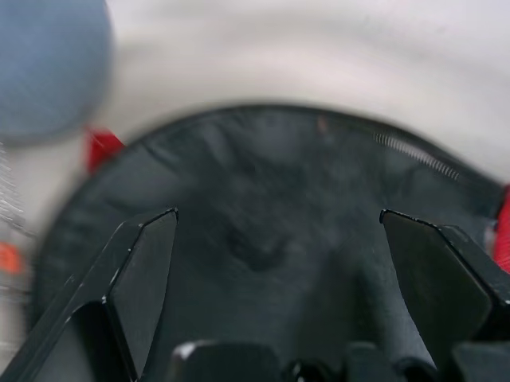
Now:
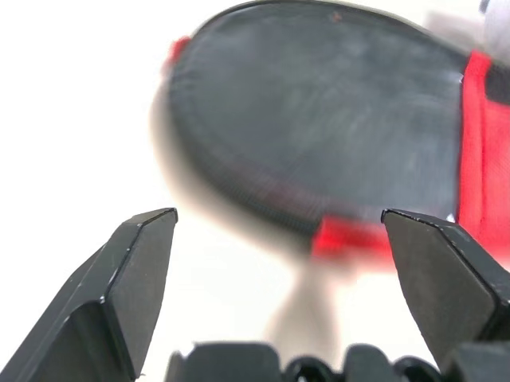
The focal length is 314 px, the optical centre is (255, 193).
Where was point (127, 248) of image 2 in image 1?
on the gripper
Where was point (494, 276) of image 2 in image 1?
on the gripper
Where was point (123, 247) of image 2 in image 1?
on the gripper
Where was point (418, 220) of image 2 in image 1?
on the gripper
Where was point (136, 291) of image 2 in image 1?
on the gripper
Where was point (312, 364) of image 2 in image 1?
on the gripper
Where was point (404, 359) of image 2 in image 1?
on the gripper
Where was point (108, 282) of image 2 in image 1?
on the gripper
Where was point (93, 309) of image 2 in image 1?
on the gripper
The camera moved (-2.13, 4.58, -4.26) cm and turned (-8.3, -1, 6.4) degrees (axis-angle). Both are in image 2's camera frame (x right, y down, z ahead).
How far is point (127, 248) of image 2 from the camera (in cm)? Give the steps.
In image 1: it moves with the camera, so can't triangulate
Depth by eye ≈ 6.8 cm
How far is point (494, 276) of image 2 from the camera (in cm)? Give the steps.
In image 1: it moves with the camera, so can't triangulate
Depth by eye ≈ 6.2 cm
